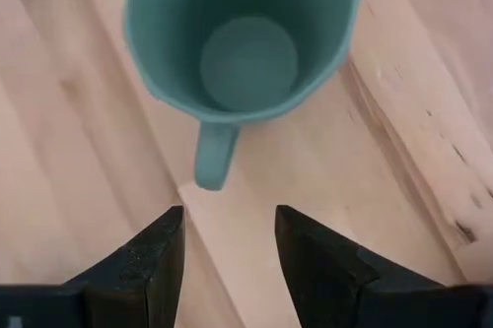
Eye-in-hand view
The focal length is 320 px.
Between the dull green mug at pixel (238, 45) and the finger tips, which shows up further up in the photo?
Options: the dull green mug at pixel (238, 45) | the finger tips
the dull green mug at pixel (238, 45)
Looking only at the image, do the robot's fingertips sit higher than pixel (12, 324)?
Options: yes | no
yes
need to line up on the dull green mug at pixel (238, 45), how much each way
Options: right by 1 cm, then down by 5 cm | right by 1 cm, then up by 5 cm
right by 1 cm, then up by 5 cm
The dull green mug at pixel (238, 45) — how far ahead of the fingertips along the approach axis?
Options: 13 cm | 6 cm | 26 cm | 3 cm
13 cm
